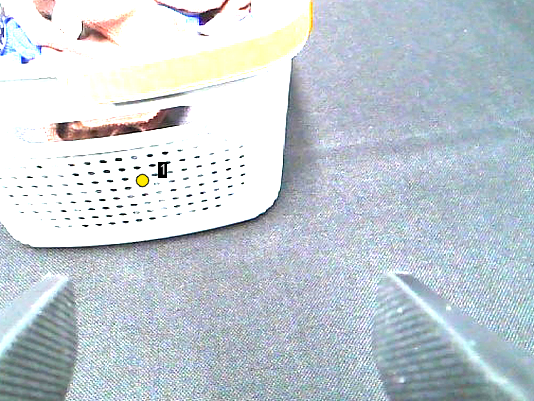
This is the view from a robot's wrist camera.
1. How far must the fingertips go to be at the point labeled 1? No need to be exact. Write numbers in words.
Twenty-five centimetres.
